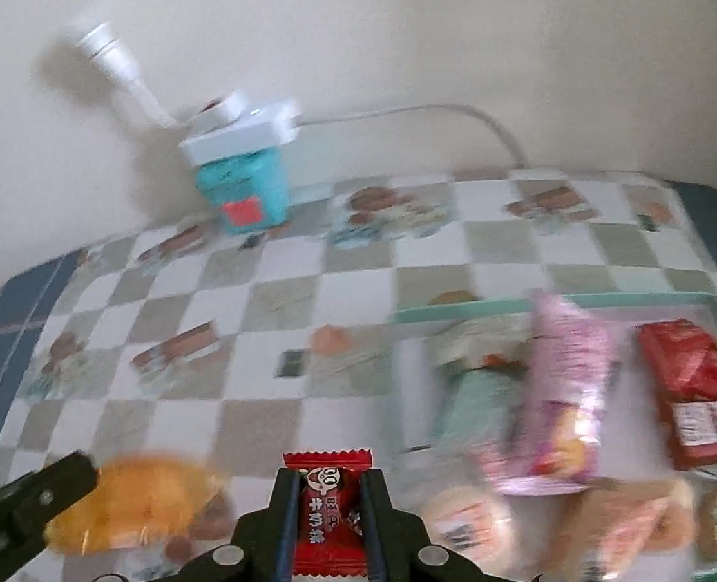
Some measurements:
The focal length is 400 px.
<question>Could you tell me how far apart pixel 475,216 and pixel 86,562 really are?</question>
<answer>46.7 centimetres</answer>
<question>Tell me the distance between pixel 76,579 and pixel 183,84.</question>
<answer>48.3 centimetres</answer>
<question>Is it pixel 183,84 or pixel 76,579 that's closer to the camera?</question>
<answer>pixel 76,579</answer>
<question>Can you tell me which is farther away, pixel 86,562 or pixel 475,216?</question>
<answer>pixel 475,216</answer>
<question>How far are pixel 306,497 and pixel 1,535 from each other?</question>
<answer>8.9 centimetres</answer>
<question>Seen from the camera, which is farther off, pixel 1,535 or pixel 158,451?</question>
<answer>pixel 158,451</answer>
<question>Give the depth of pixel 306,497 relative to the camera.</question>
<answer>10.1 centimetres</answer>
